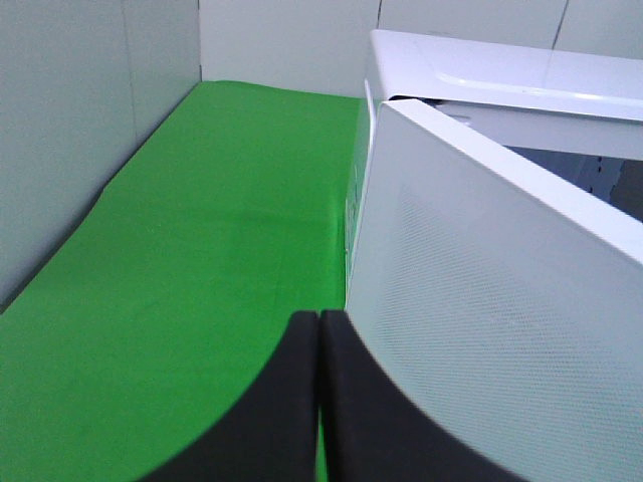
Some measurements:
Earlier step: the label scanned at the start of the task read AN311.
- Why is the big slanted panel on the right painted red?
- The big slanted panel on the right is white, not red.
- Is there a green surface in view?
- Yes, there is a green surface.
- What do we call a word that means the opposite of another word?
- A word that means the opposite of another is called an antonym.
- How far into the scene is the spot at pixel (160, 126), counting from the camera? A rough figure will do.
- approximately 80 centimeters
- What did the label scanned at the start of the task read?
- The label read AN311.
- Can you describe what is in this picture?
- A dark pointed gripper reaches in from the bottom over a green surface, with a large white slanted panel on the right and pale walls around it.
